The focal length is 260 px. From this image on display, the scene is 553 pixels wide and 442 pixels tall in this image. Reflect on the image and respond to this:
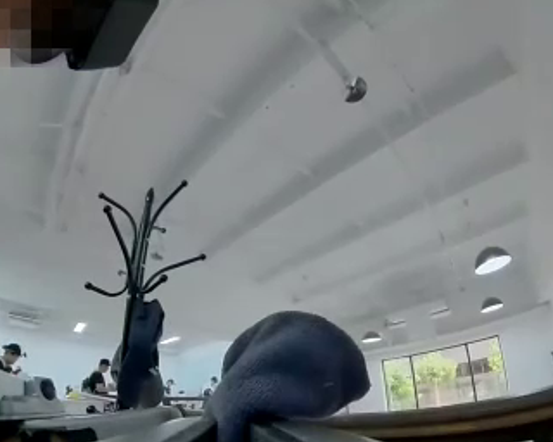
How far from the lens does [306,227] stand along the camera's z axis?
4.826 m

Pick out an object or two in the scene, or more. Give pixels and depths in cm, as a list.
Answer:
- dark blue cloth (282,356): 9.8 cm
- coat rack (137,275): 70.3 cm

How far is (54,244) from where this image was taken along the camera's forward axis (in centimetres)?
363.2

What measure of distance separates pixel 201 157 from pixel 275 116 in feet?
3.462

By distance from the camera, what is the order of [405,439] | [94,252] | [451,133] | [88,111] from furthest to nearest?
[94,252] → [451,133] → [88,111] → [405,439]

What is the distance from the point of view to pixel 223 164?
3.606 m

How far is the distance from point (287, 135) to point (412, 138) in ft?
5.546

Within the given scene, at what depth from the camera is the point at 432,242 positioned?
5.096 metres

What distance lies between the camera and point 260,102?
291.1 centimetres

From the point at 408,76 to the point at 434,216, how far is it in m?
2.607

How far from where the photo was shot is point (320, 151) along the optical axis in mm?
3752

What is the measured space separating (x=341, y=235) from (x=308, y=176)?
1.542 meters

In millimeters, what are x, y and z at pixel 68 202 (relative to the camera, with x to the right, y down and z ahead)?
(-3078, -438, 3258)

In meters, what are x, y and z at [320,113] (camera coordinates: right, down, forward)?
(0.553, -1.331, 3.284)

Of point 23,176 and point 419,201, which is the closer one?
point 23,176

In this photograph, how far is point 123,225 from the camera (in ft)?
12.778

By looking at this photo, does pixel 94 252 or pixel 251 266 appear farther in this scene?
pixel 251 266

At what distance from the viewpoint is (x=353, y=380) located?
102 mm
